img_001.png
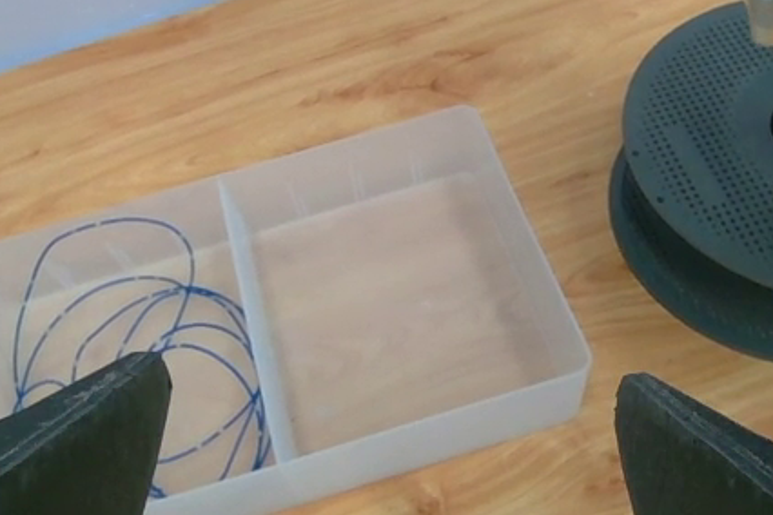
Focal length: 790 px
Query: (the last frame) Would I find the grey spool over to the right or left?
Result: right
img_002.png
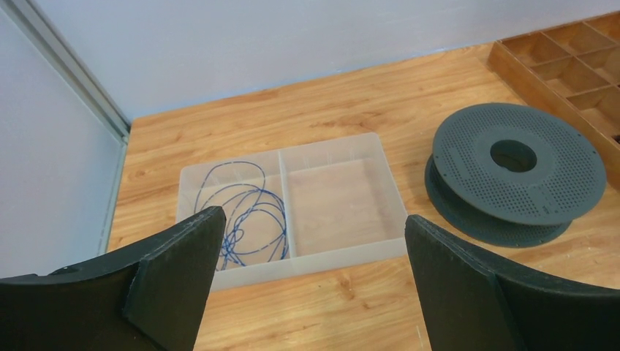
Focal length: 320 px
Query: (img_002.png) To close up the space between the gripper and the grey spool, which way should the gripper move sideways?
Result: right
